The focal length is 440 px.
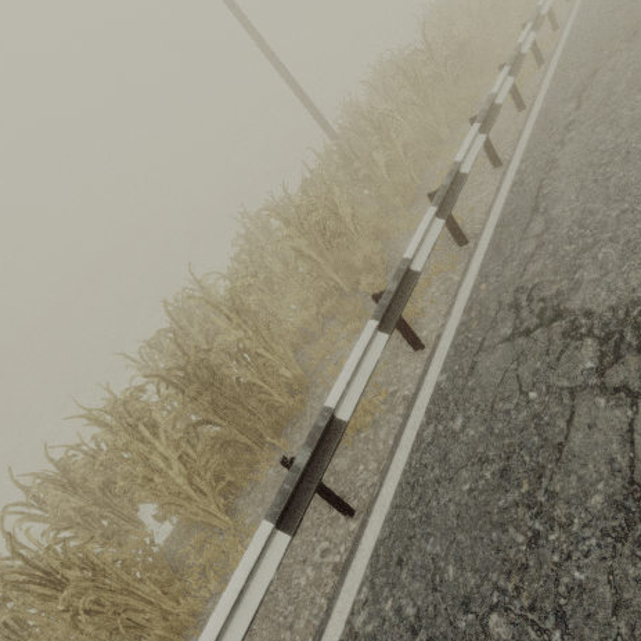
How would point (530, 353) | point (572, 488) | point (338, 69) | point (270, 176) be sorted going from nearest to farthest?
point (572, 488) < point (530, 353) < point (270, 176) < point (338, 69)

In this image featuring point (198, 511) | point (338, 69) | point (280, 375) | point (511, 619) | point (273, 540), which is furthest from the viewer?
point (338, 69)

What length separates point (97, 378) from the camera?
1911 centimetres

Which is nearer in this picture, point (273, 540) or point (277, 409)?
point (273, 540)

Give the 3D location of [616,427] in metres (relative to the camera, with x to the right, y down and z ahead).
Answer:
(1.93, 0.69, 2.79)

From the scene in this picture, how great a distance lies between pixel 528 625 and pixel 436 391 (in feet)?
6.91

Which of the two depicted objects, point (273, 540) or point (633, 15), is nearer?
point (273, 540)

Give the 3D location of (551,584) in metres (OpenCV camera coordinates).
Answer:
(1.31, 1.49, 2.42)

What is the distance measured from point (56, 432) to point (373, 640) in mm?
17528

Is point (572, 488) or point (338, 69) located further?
point (338, 69)

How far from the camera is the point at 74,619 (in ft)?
13.3

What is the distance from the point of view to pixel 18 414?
26303 millimetres

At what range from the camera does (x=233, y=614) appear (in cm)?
296

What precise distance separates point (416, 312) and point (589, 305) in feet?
7.32

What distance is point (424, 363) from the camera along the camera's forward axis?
4.84 m

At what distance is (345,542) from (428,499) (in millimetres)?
919

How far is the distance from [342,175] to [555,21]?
20.7ft

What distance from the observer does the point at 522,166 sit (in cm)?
634

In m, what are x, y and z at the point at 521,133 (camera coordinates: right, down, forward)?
(3.35, -3.10, 7.29)

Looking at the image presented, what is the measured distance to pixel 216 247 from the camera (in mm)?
23288
